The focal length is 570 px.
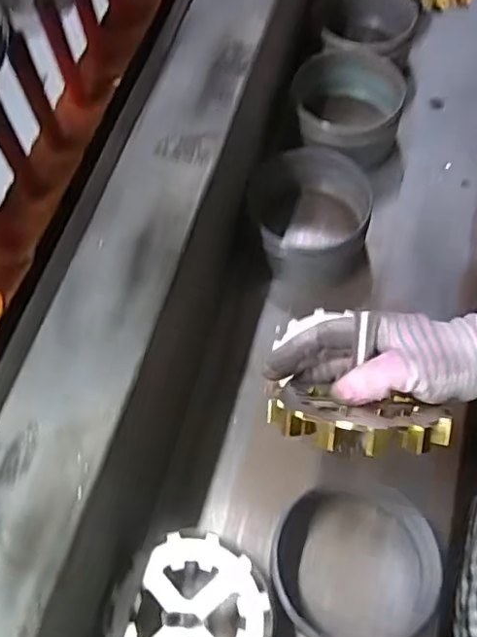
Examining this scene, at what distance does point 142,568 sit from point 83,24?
0.460 m

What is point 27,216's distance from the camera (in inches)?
18.05

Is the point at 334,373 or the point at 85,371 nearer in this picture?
the point at 85,371

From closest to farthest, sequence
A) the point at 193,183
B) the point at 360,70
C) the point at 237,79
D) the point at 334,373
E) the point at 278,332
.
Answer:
the point at 334,373 → the point at 193,183 → the point at 237,79 → the point at 278,332 → the point at 360,70

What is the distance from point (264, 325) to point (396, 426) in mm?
290

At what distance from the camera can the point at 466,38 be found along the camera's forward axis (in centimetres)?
81.8

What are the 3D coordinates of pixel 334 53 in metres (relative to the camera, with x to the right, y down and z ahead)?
(0.123, -0.331, 0.760)

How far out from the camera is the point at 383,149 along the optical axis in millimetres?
725

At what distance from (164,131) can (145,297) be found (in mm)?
174

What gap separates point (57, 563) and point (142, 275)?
8.50 inches

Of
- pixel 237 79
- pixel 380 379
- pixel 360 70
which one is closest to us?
pixel 380 379

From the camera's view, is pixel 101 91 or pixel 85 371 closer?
pixel 85 371

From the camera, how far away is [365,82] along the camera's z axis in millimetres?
786

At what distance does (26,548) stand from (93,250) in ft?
0.750

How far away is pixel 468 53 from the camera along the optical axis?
0.833 metres

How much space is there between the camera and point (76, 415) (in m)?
0.399

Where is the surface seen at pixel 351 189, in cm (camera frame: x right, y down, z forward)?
(13.3, -14.7, 68.9)

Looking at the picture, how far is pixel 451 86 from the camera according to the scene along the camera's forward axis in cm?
87.2

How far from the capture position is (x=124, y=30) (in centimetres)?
55.5

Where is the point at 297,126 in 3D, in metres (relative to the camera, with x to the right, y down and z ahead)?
(0.072, -0.226, 0.716)

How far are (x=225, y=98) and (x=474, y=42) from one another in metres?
0.460

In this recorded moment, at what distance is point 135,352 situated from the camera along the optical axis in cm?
42.3

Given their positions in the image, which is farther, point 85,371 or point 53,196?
point 53,196
